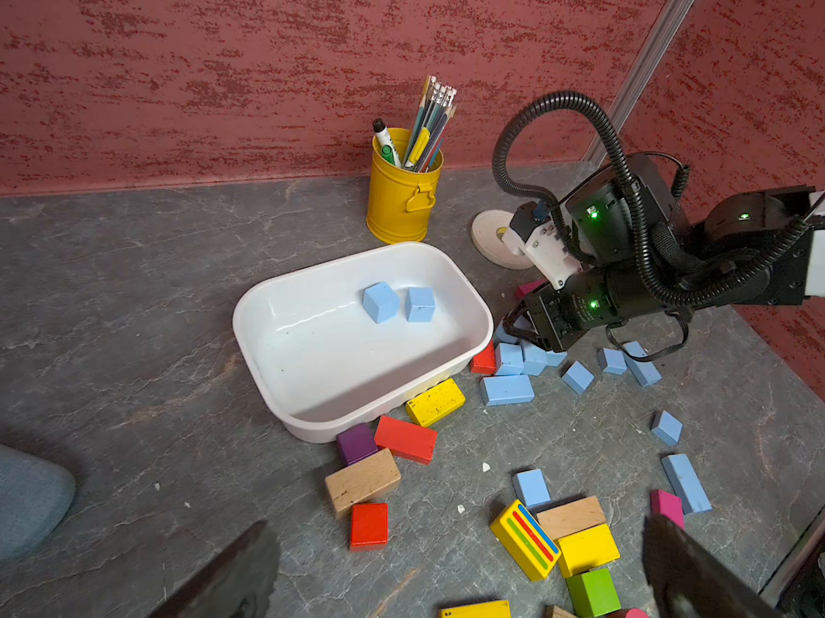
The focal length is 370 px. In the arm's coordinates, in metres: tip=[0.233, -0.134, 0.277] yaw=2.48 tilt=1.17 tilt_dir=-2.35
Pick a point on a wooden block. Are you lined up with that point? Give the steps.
Wooden block: pixel (368, 478)
Where the gripper would land if it went straight down: (372, 612)
Gap right in the picture ≈ -0.018 m
Gap up in the picture ≈ 0.087 m
Picture right, in the arm's axes = (cos(yaw), sin(yaw)) = (cos(2.48), sin(2.48)) = (-0.789, 0.614)
Picture up, in the arm's axes = (-sin(yaw), cos(yaw)) = (-0.614, -0.789)
Move = gap right · picture right + gap up · picture up = -0.018 · (-0.789, 0.614) + 0.087 · (-0.614, -0.789) = (-0.039, -0.080) m
Goal = tip + move = (0.233, -0.134) + (-0.039, -0.080) = (0.194, -0.214) m
Distance to move = √((-0.039)² + (-0.080)²) = 0.089 m
Lined up (within 0.02 m)? 0.089 ≥ 0.02, so no
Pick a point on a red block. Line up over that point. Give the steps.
Red block: pixel (408, 440)
Where the gripper would land if it went straight down: (372, 612)
Gap right in the picture ≈ 0.015 m
Gap up in the picture ≈ 0.130 m
Picture right, in the arm's axes = (cos(yaw), sin(yaw)) = (cos(2.48), sin(2.48)) = (-0.789, 0.614)
Picture up, in the arm's axes = (-sin(yaw), cos(yaw)) = (-0.614, -0.789)
Move = gap right · picture right + gap up · picture up = 0.015 · (-0.789, 0.614) + 0.130 · (-0.614, -0.789) = (-0.092, -0.093) m
Goal = tip + move = (0.233, -0.134) + (-0.092, -0.093) = (0.141, -0.227) m
Distance to move = √((-0.092)² + (-0.093)²) = 0.131 m
Lined up to begin with (within 0.02 m)? 0.131 ≥ 0.02, so no
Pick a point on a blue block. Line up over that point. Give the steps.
Blue block: pixel (679, 469)
Where the gripper would land if it went straight down: (372, 612)
Gap right in the picture ≈ 0.339 m
Gap up in the picture ≈ 0.131 m
Picture right, in the arm's axes = (cos(yaw), sin(yaw)) = (cos(2.48), sin(2.48)) = (-0.789, 0.614)
Picture up, in the arm's axes = (-sin(yaw), cos(yaw)) = (-0.614, -0.789)
Move = gap right · picture right + gap up · picture up = 0.339 · (-0.789, 0.614) + 0.131 · (-0.614, -0.789) = (-0.348, 0.105) m
Goal = tip + move = (0.233, -0.134) + (-0.348, 0.105) = (-0.115, -0.029) m
Distance to move = √((-0.348)² + 0.105²) = 0.363 m
Lined up to begin with (within 0.02 m)? 0.363 ≥ 0.02, so no
